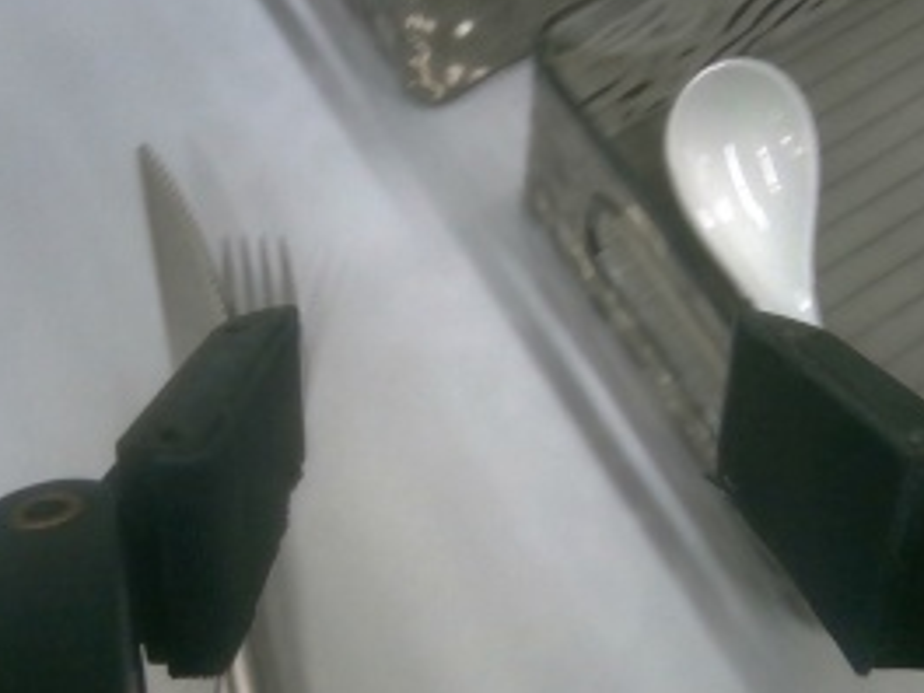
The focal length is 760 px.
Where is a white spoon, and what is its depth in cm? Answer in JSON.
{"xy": [740, 127], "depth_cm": 21.3}
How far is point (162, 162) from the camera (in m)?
0.24
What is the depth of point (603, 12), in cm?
17.2
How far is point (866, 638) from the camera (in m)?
0.07
